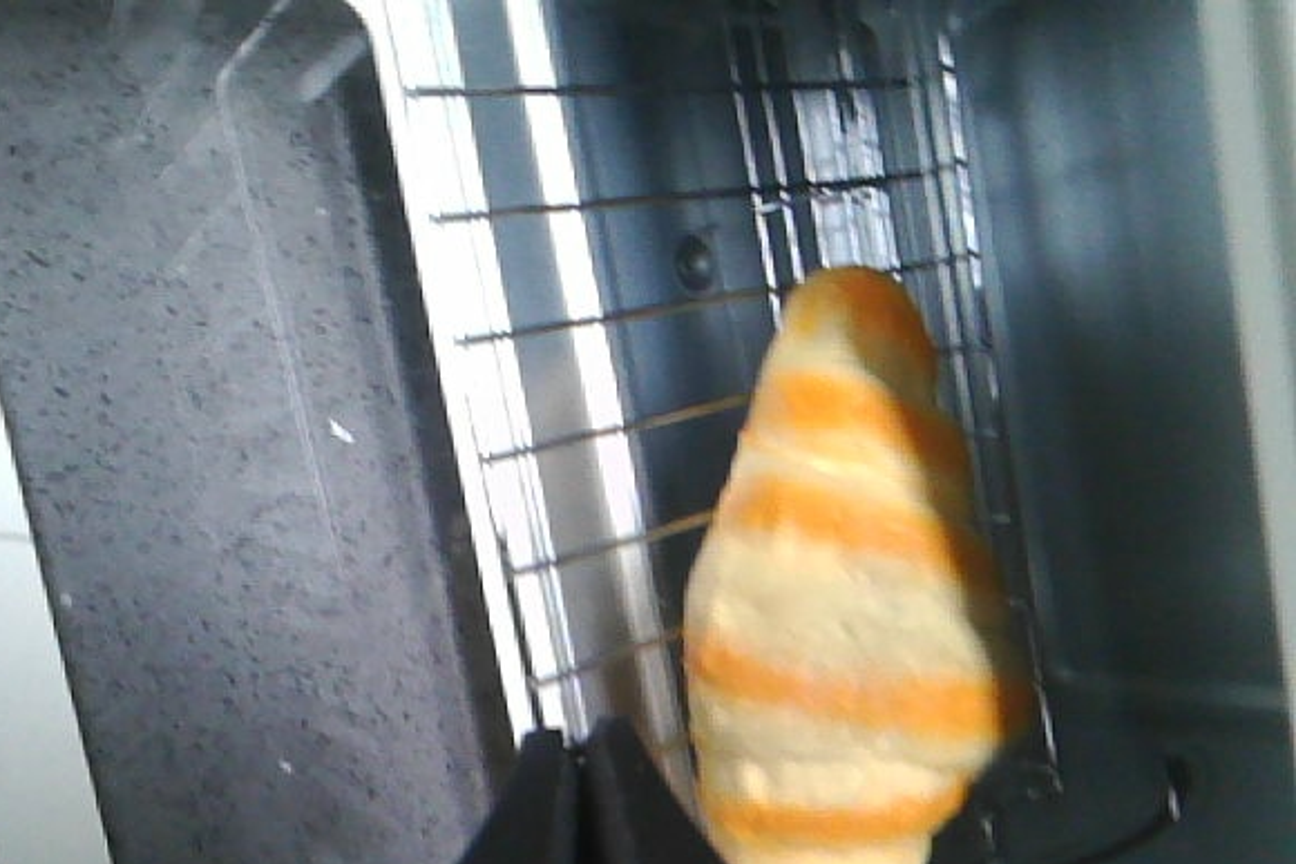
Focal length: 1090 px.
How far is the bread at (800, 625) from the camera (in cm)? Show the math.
Physical size ≈ 7.6 cm
Endpoints: (684, 640), (1003, 600)
Size in the image = √((1003 − 684)² + (640 − 600)²) = 321 px
Depth = focal length × physical size ÷ size in the image = 1090 × 7.6 ÷ 321 = 25.8 cm
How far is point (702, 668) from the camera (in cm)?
25.5
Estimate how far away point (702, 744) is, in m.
0.261
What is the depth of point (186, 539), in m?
0.251
